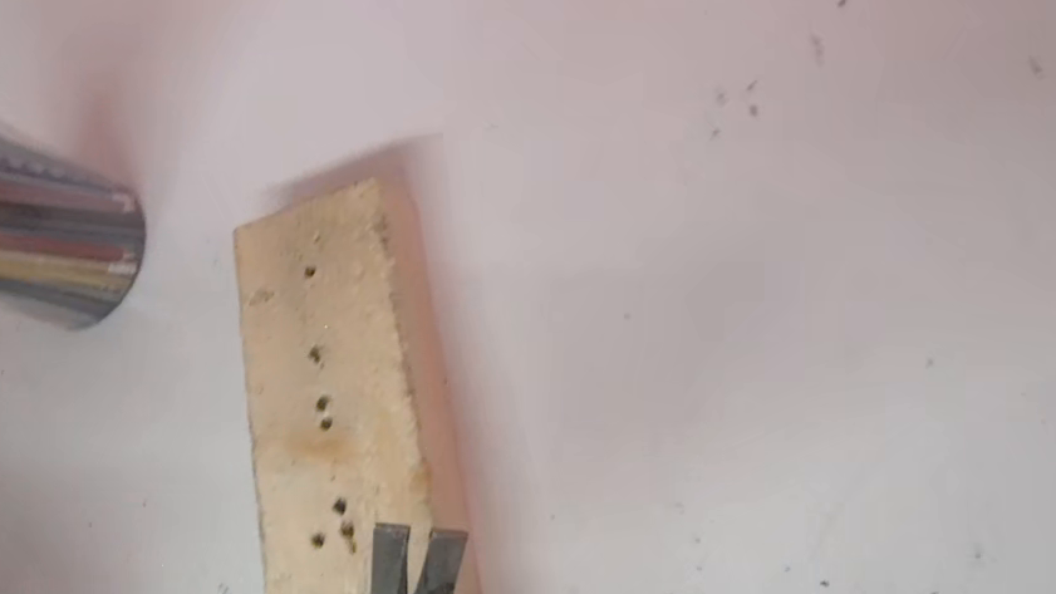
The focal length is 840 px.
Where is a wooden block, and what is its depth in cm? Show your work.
Position in the image: (355, 457)
Endpoints: (254, 457), (452, 439)
Size in the image = sqrt((452 - 254)^2 + (457 - 439)^2) = 199 px
Real size: about 8.7 cm
Depth = focal length * real size / size in the image = 840 * 8.7 / 199 = 36.7 cm
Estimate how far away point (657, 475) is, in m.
0.334
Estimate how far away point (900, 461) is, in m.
0.300
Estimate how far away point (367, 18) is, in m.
0.458
